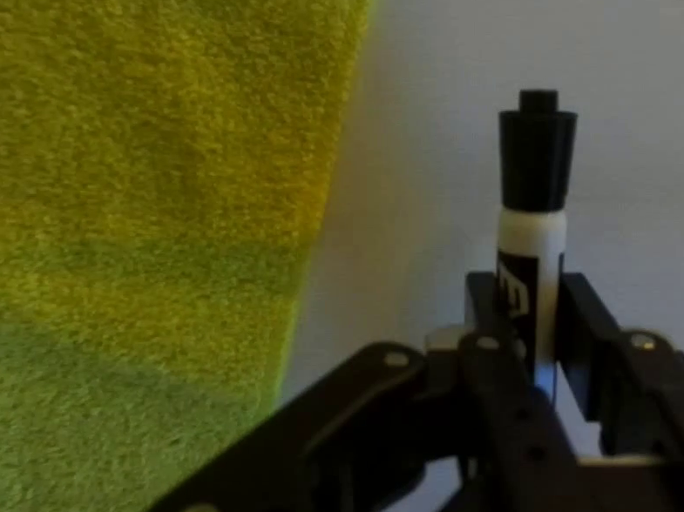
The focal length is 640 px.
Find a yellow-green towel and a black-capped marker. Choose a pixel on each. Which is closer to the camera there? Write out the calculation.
Yellow-green towel: pixel (70, 129), depth ≈ 17.4 cm
Black-capped marker: pixel (536, 164), depth ≈ 14.3 cm
Comparison: 14.3 < 17.4
Answer: black-capped marker
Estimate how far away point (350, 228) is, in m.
0.188
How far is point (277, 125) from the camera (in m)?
0.178
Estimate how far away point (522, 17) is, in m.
0.179
